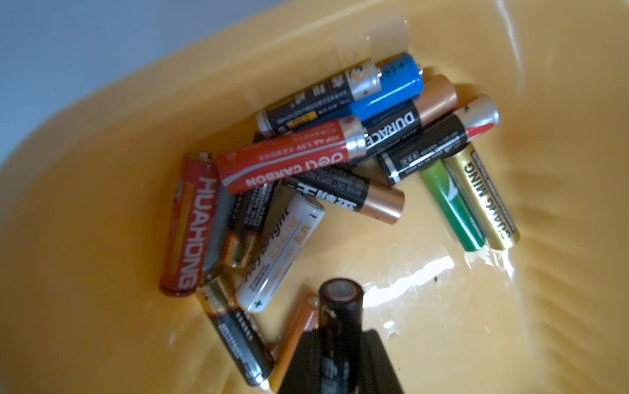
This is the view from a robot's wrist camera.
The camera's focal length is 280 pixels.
Which one is closer to the lens, the yellow storage box located at column 595, row 66 or the point at column 610, row 255, in this image? the yellow storage box located at column 595, row 66
Which one is closer to the lens, the point at column 79, row 93 or the point at column 578, row 160, in this image? the point at column 578, row 160
